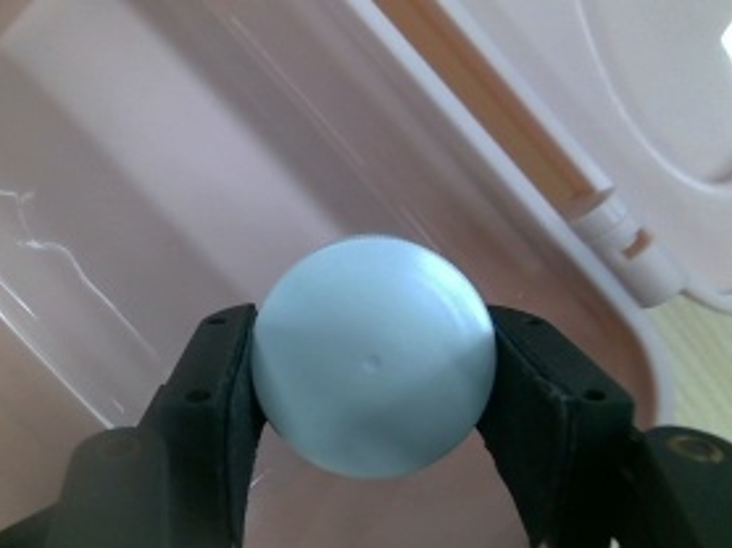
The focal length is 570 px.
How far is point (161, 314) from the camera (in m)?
0.23
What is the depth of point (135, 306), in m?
0.23
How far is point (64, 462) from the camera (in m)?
0.20
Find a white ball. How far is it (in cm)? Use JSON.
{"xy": [375, 349], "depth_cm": 8.8}
